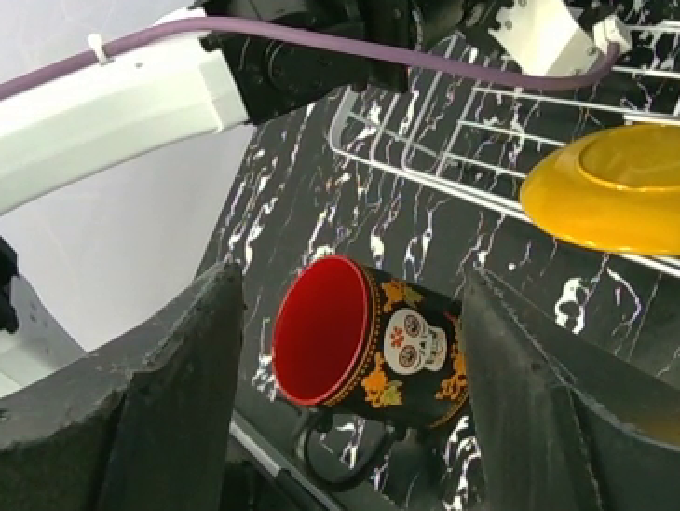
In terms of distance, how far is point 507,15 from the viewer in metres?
0.445

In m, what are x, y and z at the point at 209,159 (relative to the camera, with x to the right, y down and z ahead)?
(-0.166, -0.123, 0.927)

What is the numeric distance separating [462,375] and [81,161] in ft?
0.960

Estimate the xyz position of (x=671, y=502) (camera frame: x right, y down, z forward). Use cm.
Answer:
(2.2, 1.6, 5.0)

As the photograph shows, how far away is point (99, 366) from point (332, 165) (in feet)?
2.202

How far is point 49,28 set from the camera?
78.5cm

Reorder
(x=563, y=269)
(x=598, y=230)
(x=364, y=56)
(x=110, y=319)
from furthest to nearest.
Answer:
(x=110, y=319) > (x=563, y=269) > (x=364, y=56) > (x=598, y=230)

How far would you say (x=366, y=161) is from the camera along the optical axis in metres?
0.690

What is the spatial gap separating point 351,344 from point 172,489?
0.453 m

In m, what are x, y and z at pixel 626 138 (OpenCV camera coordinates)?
(0.157, -0.063, 0.390)

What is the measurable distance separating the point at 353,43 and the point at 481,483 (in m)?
0.307

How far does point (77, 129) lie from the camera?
38.5 cm

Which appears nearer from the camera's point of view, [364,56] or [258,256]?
[364,56]

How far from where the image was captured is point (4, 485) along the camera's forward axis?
5.0 centimetres

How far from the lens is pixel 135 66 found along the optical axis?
0.376 m

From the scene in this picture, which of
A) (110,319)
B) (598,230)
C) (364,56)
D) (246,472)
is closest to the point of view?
(598,230)

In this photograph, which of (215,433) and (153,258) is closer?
(215,433)

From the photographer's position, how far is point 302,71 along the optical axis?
38.1cm

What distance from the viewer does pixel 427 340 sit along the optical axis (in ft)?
1.638

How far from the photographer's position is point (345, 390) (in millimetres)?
474

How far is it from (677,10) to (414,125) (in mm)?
254

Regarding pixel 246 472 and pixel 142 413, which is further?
pixel 246 472

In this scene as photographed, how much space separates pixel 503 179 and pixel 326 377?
0.666ft
